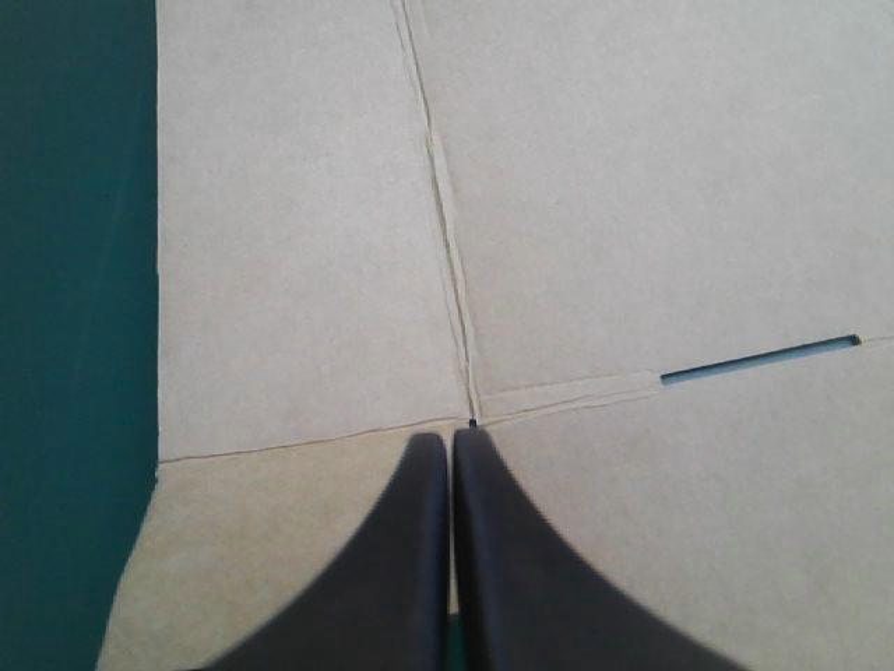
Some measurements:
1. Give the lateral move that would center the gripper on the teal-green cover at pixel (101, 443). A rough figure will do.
Left 0.11 m.
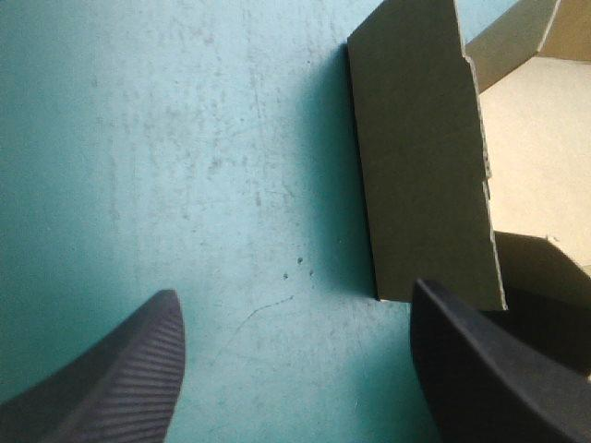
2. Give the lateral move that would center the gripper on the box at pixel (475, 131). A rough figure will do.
Right 0.08 m.
